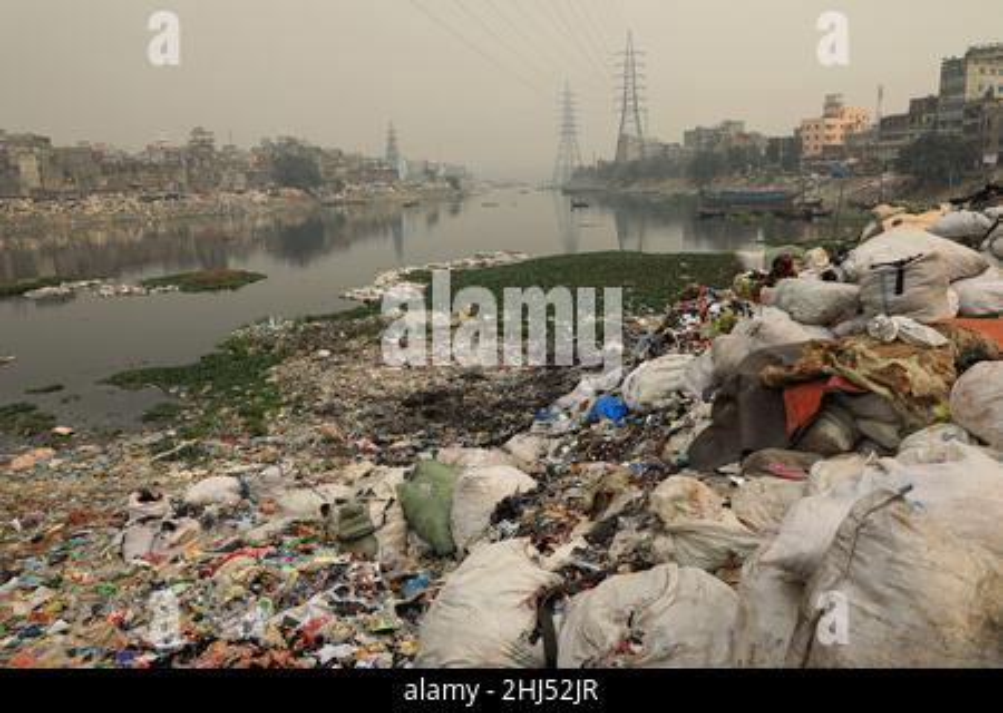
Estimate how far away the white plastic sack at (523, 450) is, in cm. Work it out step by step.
Edge pixels: (502, 448), (549, 448)
True size ≈ 33.2 cm
Size in pixels = 549 − 502 = 47 px
Focal length ≈ 700 px
Depth = focal length × true size / size in pixels = 700 × 33.2 / 47 = 494.5 cm
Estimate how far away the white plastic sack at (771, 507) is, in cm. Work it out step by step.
Edge pixels: (730, 497), (801, 497)
True size ≈ 27.4 cm
Size in pixels = 801 − 730 = 71 px
Depth = focal length × true size / size in pixels = 700 × 27.4 / 71 = 270.1 cm
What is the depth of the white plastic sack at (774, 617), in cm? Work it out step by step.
Edge pixels: (776, 566), (752, 667)
True size ≈ 27.3 cm
Size in pixels = √((776 − 752)² + (667 − 566)²) = 104 px
Depth = focal length × true size / size in pixels = 700 × 27.3 / 104 = 183.8 cm
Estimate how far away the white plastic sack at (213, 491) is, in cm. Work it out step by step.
Edge pixels: (184, 492), (242, 491)
True size ≈ 38.1 cm
Size in pixels = √((242 − 184)² + (492 − 491)²) = 58 px
Depth = focal length × true size / size in pixels = 700 × 38.1 / 58 = 459.8 cm
